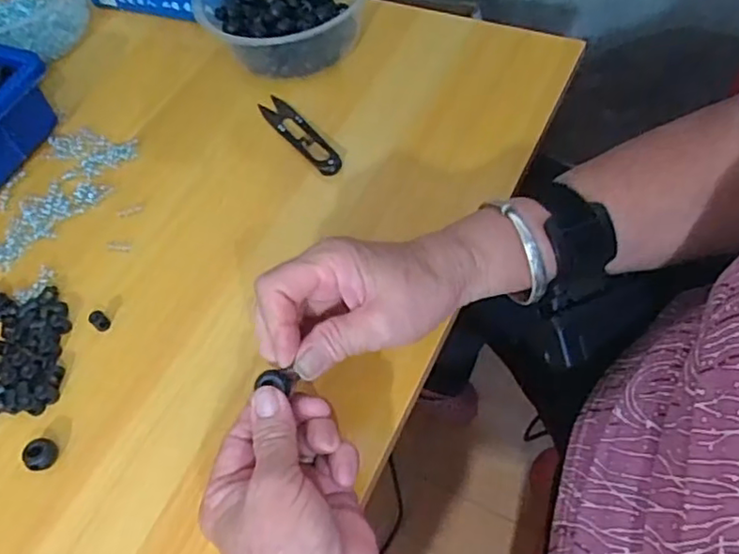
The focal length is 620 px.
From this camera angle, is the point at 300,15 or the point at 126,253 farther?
the point at 300,15

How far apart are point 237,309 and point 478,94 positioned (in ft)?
0.817

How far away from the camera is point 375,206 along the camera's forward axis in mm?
437

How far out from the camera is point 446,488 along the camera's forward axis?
816 mm

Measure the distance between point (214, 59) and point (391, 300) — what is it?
1.042 ft

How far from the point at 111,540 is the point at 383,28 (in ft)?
1.404

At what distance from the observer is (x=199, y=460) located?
0.348 meters

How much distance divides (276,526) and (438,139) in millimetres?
303

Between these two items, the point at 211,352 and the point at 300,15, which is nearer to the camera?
the point at 211,352

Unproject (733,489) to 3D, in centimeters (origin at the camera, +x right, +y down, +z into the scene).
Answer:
(12.5, 7.3, 21.4)

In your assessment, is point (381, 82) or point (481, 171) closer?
point (481, 171)

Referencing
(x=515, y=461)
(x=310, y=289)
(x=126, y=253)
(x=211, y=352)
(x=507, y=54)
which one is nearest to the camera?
(x=310, y=289)

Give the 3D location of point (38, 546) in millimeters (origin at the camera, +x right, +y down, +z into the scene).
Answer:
(-176, 144, 331)

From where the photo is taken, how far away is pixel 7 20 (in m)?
0.565

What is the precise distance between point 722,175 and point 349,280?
0.678 feet

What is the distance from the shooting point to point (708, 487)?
226 mm

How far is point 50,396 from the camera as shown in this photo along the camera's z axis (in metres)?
0.373

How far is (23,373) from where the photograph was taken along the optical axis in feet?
1.242

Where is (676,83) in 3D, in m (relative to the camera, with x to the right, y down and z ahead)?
(0.465, -0.294, 0.947)

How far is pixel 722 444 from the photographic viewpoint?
0.226m

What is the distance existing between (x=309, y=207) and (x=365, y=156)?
0.060m

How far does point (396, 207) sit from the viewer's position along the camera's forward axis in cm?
43.6

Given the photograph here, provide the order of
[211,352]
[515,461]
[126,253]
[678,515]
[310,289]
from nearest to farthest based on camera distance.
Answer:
1. [678,515]
2. [310,289]
3. [211,352]
4. [126,253]
5. [515,461]
